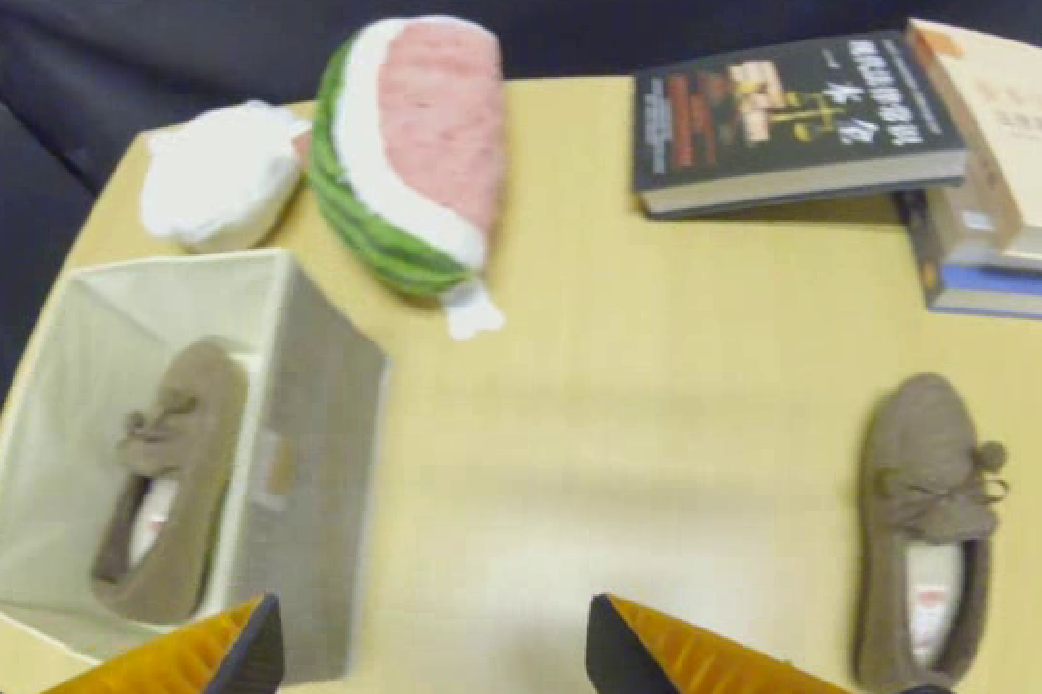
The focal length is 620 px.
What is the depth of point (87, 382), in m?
0.392
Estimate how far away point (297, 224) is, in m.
0.582
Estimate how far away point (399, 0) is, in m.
0.612
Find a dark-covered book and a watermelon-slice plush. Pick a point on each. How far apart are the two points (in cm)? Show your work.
Dark-covered book: pixel (798, 120), depth ≈ 39.3 cm
Watermelon-slice plush: pixel (405, 149), depth ≈ 41.2 cm
Difference across the image ≈ 29.9 cm
Depth difference = 41.2 - 39.3 = 1.9 cm
Distance = √(difference across the image² + depth difference²) = √(29.9² + 1.9²) = 30.0 cm
